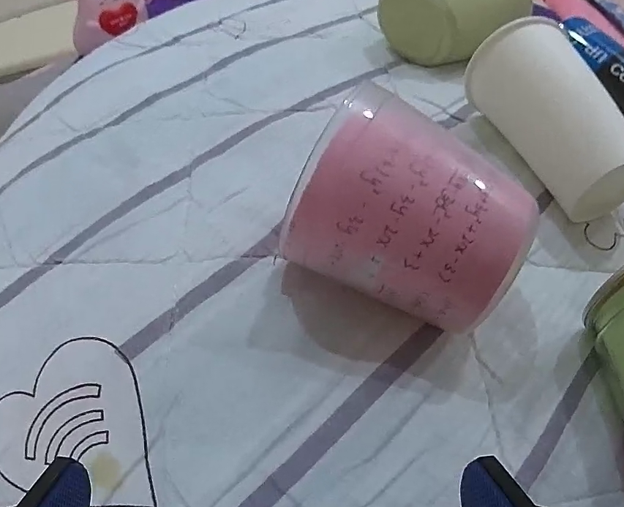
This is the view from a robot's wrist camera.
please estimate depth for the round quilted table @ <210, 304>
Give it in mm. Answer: 157
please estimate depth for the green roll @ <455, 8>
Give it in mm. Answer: 234
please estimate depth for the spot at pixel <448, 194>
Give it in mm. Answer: 124
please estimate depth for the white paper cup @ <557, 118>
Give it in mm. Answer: 175
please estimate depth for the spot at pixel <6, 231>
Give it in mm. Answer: 177
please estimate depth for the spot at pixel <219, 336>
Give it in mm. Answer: 150
